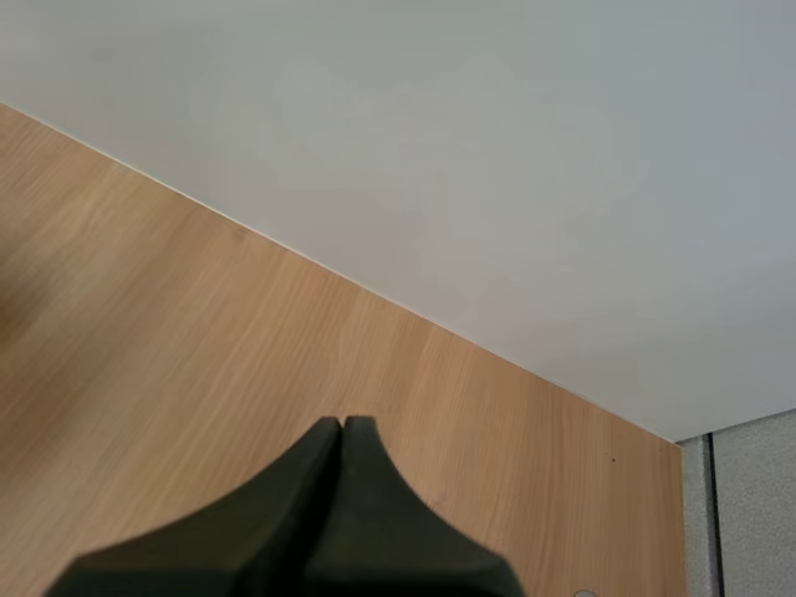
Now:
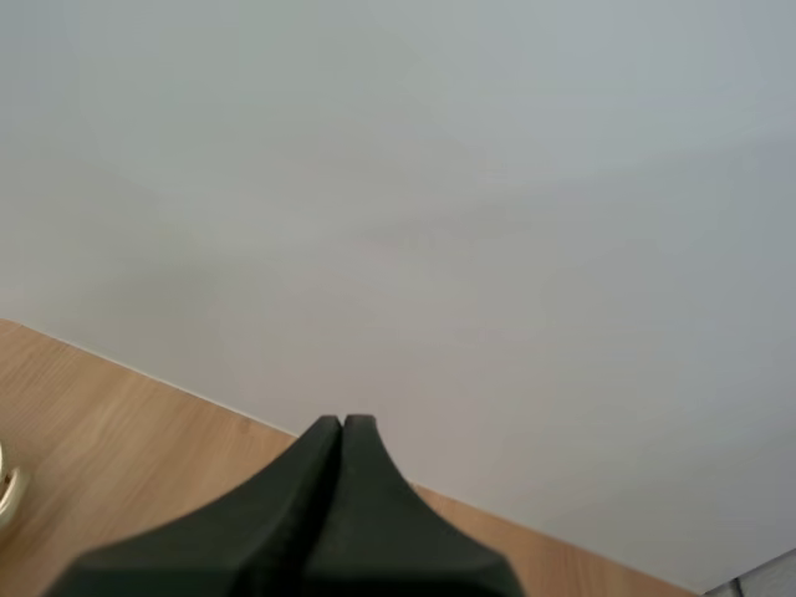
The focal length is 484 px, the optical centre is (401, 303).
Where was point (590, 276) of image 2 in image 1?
[667, 84]
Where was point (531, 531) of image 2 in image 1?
[523, 371]
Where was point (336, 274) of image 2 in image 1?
[350, 52]
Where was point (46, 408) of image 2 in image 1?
[20, 190]
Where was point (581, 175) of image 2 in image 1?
out of view
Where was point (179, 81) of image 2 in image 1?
out of view
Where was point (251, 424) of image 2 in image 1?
[246, 234]
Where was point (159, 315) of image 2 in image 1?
[139, 92]
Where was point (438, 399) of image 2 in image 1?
[451, 225]
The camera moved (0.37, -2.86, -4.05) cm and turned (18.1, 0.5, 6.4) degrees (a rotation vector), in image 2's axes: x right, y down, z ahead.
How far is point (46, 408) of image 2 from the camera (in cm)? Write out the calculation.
Match in image 1: (20, 190)
Lens distortion: small
Without the rotation = (20, 190) rotated by (-18.1, -0.5, -6.4) degrees = (15, 388)
Disparity in x = 15 − 46 = -31 px
Pixels from centre = 15 − 401 = -386 px
Depth = (focal length × move right − pixels from centre × move ahead) ÷ disparity = (484 × 0.37 − (-386) × (-4.05)) ÷ (-31) = (179.08 − 1563.3) ÷ (-31) = -1384.22 ÷ (-31) = 44.7 cm
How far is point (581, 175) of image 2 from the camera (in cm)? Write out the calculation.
Match in image 1: out of view, so can't triangulate
Depth by eye ≈ 28.3 cm
